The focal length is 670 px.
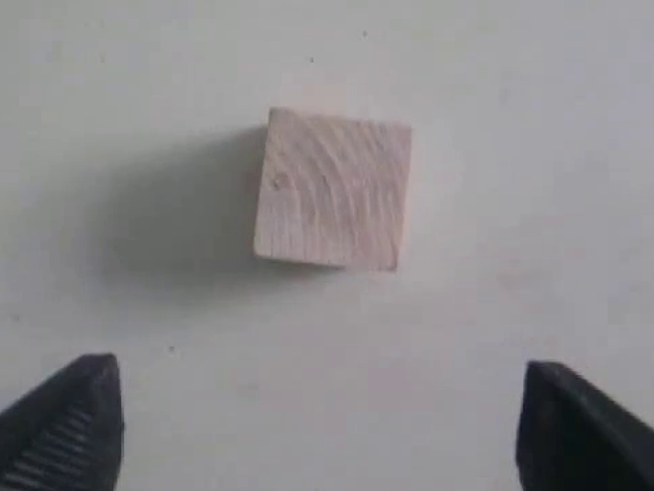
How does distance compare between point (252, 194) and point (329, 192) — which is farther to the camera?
point (252, 194)

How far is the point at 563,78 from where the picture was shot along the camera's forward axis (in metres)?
0.22

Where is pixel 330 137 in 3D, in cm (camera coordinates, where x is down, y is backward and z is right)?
(-2.8, -17.5, 0.1)

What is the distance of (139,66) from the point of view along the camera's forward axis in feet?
0.69

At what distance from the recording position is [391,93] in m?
0.21

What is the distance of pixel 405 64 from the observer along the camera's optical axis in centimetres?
21.5

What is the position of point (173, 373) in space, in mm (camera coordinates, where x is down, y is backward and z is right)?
(41, -215, -49)

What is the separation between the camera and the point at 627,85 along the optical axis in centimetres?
22.0

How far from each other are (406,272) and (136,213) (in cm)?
8.8

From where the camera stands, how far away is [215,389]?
21.6cm

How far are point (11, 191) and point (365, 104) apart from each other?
114 mm

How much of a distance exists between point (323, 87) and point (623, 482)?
0.15 metres

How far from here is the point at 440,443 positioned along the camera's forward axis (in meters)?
0.22

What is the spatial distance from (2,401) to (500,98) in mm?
185

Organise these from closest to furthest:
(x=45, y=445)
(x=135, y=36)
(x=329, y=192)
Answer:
(x=45, y=445) < (x=329, y=192) < (x=135, y=36)

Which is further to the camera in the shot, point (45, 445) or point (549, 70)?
point (549, 70)

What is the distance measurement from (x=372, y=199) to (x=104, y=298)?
0.309 feet

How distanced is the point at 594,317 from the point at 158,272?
0.14m

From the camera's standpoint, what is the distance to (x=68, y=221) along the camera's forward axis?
211 mm

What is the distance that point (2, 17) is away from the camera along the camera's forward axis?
0.21m

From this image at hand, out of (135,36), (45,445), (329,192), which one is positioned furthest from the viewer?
(135,36)

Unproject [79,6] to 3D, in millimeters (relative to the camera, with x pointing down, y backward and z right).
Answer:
(-74, -207, -77)

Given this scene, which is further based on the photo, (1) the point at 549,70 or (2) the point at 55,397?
(1) the point at 549,70
